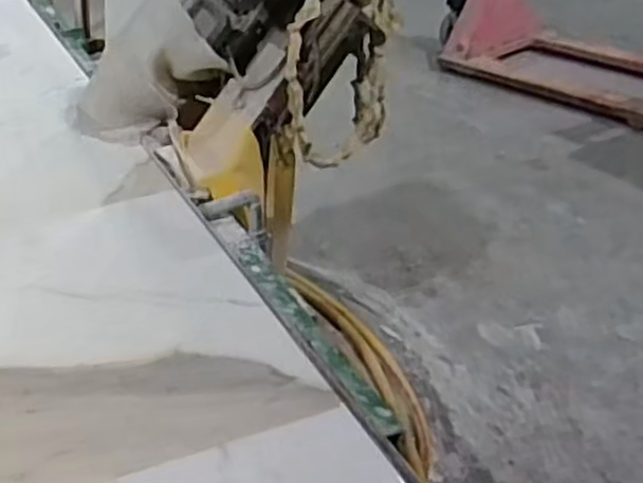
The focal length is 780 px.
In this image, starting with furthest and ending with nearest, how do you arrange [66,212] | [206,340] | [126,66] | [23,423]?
[126,66], [66,212], [206,340], [23,423]

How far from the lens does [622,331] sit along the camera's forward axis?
2.315m

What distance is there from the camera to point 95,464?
817 mm

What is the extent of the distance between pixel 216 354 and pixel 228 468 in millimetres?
189

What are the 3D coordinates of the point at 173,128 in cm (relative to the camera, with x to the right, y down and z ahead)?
(-30.4, -23.3, 157.5)

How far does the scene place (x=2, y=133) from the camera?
5.257 ft

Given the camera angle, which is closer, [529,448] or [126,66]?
[126,66]

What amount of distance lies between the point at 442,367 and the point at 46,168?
1201mm

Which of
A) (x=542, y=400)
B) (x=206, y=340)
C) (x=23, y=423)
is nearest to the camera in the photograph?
(x=23, y=423)

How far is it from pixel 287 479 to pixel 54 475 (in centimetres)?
24.8

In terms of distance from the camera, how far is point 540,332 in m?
2.251

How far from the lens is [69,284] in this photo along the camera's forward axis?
44.02 inches

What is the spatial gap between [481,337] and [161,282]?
1325mm

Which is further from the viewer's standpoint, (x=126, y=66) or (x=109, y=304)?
(x=126, y=66)

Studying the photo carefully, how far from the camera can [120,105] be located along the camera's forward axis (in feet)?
5.159

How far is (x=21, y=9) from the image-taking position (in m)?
2.325

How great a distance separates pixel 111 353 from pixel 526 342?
1.491 m

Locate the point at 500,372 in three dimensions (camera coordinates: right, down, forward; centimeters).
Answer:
(45.2, 34.0, 214.7)

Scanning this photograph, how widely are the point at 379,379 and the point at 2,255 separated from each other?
1.168 meters

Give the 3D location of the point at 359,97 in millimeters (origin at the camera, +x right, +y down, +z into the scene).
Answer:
(71, -298, 1657)

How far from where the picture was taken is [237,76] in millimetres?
1528

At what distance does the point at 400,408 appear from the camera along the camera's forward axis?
2004 mm

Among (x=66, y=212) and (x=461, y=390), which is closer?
(x=66, y=212)
